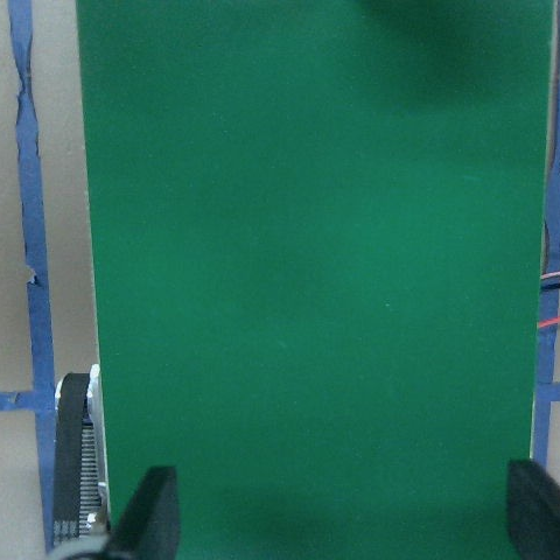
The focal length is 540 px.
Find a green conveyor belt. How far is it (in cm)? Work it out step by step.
Location: (315, 169)
Edge pixels: (96, 280), (537, 280)
Apparent size = 537 - 96 = 441 px
Real size ≈ 14.6 cm
Depth = focal length * real size / apparent size = 540 * 14.6 / 441 = 17.9 cm
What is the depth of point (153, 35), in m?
0.17
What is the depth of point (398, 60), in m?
0.17
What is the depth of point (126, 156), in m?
0.17
